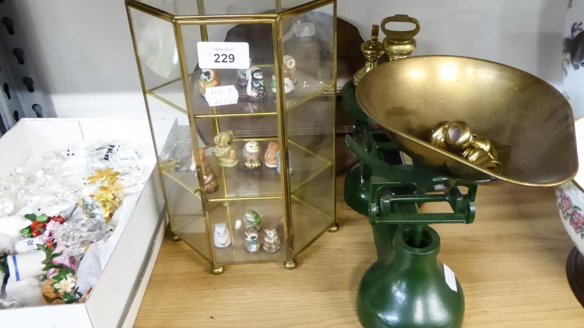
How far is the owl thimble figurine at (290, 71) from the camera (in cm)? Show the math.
Endpoints: (292, 56), (293, 83)
Physical size ≈ 3.6 cm
Size in pixels = √((293 - 292)² + (83 - 56)²) = 27 px
Focal length ≈ 460 px
Distance from the camera = focal length · physical size / size in pixels = 460 · 3.6 / 27 = 61.3 cm
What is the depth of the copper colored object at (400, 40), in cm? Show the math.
Endpoints: (397, 14), (397, 59)
Physical size ≈ 7.0 cm
Size in pixels = 59 - 14 = 45 px
Distance from the camera = focal length · physical size / size in pixels = 460 · 7.0 / 45 = 71.6 cm
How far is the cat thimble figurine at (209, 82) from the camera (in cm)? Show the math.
Endpoints: (203, 69), (203, 97)
Physical size ≈ 3.6 cm
Size in pixels = 97 - 69 = 28 px
Distance from the camera = focal length · physical size / size in pixels = 460 · 3.6 / 28 = 59.1 cm
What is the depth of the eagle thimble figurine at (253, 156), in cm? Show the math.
Endpoints: (251, 140), (252, 169)
Physical size ≈ 4.2 cm
Size in pixels = √((252 - 251)² + (169 - 140)²) = 29 px
Distance from the camera = focal length · physical size / size in pixels = 460 · 4.2 / 29 = 66.6 cm
